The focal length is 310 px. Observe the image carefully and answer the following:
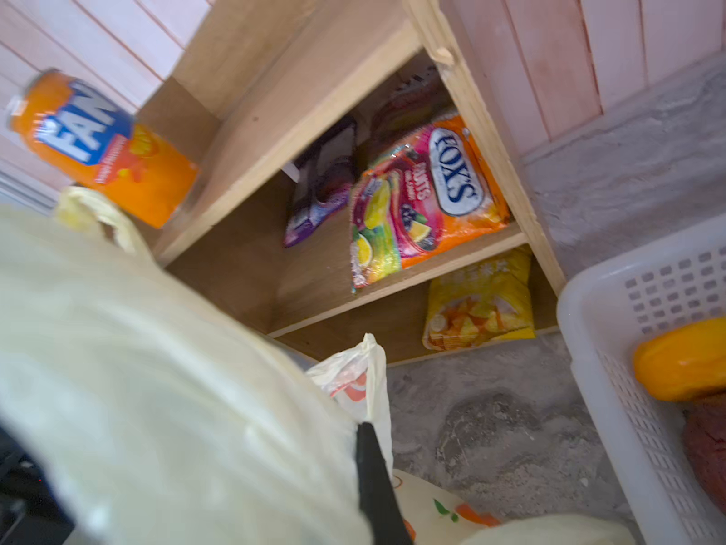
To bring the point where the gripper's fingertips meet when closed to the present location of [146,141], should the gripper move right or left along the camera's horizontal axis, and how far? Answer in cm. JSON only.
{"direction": "left", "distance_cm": 16.7}

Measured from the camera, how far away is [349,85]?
0.477ft

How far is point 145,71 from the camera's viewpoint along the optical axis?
0.445m

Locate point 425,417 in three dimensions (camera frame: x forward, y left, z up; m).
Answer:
(0.383, -0.077, -0.168)

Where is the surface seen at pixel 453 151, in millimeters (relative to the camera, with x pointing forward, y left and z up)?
(259, -76, 96)

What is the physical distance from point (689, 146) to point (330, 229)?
1.332 feet

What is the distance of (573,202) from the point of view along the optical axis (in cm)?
39.0

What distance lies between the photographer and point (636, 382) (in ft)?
0.827

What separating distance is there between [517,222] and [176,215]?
0.285 meters

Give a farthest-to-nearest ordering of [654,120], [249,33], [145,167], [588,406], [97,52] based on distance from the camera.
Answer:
1. [97,52]
2. [654,120]
3. [249,33]
4. [145,167]
5. [588,406]

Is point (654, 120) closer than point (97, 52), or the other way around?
point (654, 120)

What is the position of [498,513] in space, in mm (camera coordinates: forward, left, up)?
(296, -128, -213)

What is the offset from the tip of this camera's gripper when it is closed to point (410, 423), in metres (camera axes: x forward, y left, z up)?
(0.297, -0.064, -0.130)

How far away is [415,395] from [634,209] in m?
0.321

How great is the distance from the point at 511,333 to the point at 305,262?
0.253 metres

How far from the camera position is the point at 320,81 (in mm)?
173

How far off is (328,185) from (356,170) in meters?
0.042

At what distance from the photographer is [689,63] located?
0.393 meters

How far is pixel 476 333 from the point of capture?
0.350m

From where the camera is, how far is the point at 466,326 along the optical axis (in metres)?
0.357

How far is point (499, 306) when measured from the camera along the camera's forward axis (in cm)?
33.6

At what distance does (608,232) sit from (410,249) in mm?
255

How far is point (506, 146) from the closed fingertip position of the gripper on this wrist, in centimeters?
16.0

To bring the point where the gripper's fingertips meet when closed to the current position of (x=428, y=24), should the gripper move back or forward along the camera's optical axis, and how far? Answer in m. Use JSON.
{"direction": "forward", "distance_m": 0.031}

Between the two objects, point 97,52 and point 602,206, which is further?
point 97,52

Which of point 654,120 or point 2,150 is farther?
point 2,150

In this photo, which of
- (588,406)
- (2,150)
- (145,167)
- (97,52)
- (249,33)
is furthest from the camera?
(2,150)
